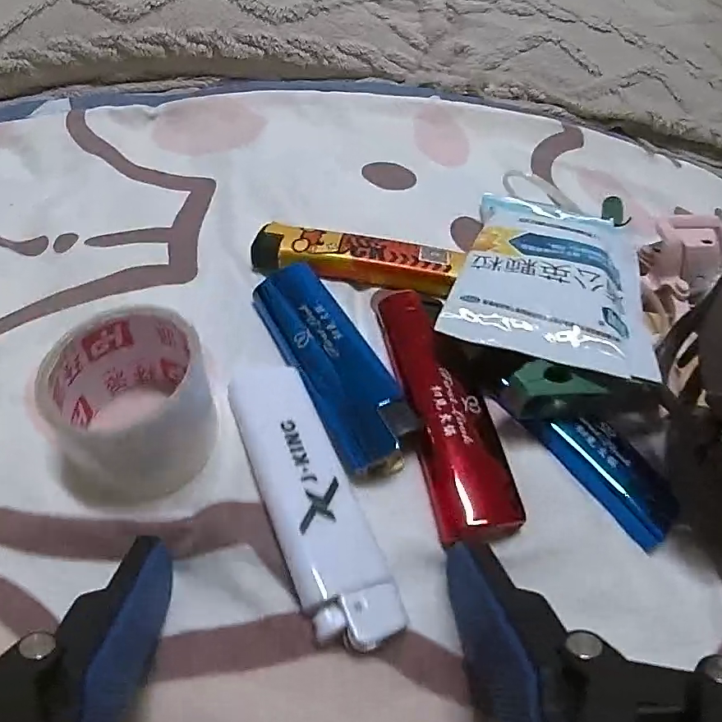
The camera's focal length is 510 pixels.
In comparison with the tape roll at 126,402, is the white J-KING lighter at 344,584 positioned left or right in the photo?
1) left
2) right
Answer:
2
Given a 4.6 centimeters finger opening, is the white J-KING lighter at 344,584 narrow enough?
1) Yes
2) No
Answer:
1
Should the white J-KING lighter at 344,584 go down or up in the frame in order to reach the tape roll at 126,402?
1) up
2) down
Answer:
1
